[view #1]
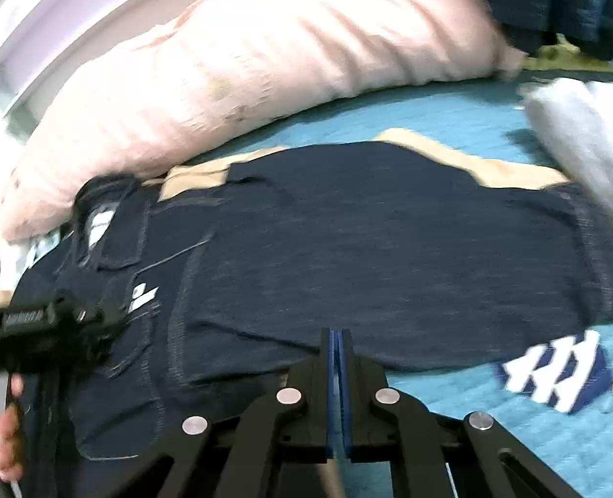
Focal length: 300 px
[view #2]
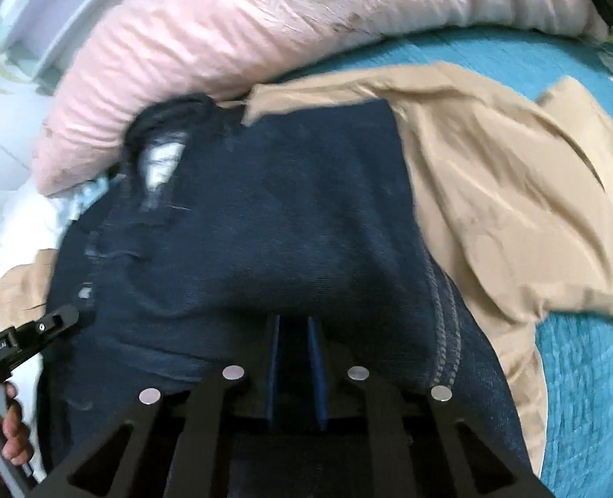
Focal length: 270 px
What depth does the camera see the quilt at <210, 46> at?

220 mm

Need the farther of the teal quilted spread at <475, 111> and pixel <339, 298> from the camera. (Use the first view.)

The teal quilted spread at <475, 111>

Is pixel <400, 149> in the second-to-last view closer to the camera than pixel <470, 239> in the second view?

No

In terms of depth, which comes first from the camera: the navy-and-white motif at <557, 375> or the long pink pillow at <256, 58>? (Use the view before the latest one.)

The navy-and-white motif

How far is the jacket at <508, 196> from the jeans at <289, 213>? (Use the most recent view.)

141 mm

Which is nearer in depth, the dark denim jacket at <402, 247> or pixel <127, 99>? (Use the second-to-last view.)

The dark denim jacket at <402, 247>

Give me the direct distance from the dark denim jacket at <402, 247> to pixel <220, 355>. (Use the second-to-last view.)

143 mm

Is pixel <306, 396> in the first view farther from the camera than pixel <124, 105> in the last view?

No

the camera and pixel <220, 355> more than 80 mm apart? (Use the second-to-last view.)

Yes

